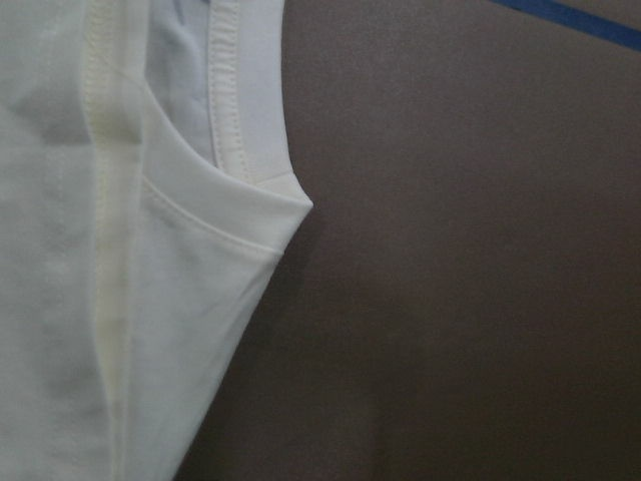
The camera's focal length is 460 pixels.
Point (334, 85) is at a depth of 189mm.
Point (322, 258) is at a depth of 184mm.
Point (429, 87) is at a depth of 198mm.
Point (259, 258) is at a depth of 177mm.
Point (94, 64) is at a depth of 167mm.
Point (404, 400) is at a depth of 188mm.
